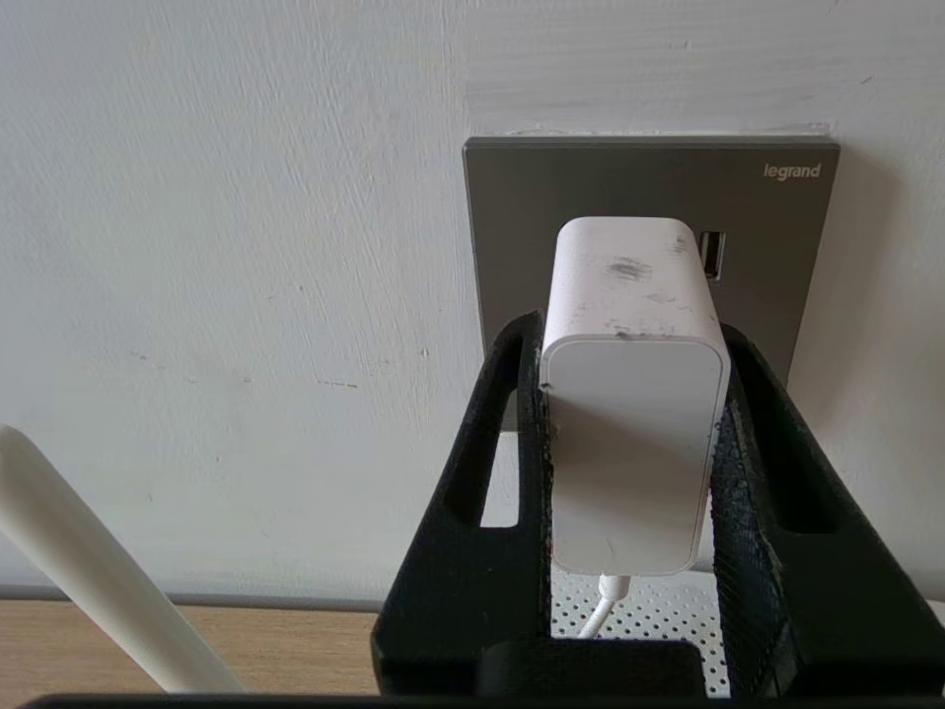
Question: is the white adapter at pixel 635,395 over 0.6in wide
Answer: yes

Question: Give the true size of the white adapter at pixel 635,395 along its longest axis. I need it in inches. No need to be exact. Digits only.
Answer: 3

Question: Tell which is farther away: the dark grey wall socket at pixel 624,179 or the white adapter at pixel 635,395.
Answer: dark grey wall socket

